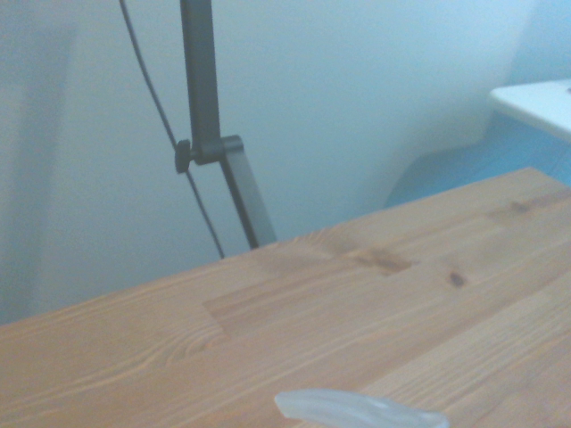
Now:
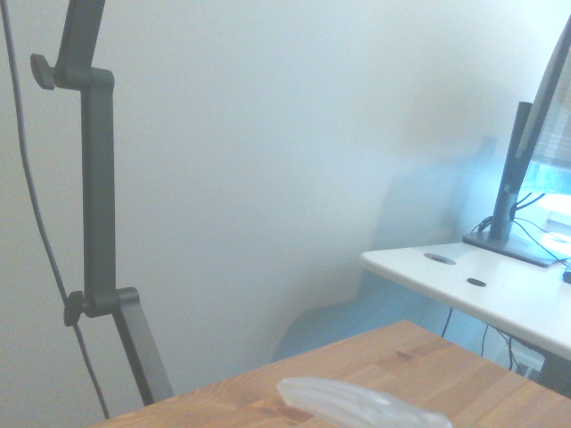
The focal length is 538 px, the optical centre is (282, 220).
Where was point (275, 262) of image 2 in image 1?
[390, 103]
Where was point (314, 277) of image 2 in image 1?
[434, 118]
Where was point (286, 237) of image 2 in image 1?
[404, 75]
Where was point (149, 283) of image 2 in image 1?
[259, 129]
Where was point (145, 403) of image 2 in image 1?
[251, 246]
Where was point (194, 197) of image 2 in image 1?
[302, 35]
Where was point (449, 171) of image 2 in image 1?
out of view
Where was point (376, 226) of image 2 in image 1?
[513, 57]
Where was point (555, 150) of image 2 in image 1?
out of view
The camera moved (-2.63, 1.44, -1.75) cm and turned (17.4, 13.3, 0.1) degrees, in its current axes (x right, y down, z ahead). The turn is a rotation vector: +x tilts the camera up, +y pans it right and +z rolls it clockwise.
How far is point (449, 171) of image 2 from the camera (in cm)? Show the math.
Same point in image 1: out of view, so can't triangulate
Depth by eye ≈ 147.9 cm
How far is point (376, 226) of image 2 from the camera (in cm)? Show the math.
Same point in image 1: (513, 57)
Lens distortion: small
Without the rotation = (513, 57) rotated by (-17.4, -13.3, -0.1) degrees = (369, 230)
Parallax in x = 369 − 376 = -7 px, too small to triangulate
Depth by eye ≈ 128.5 cm
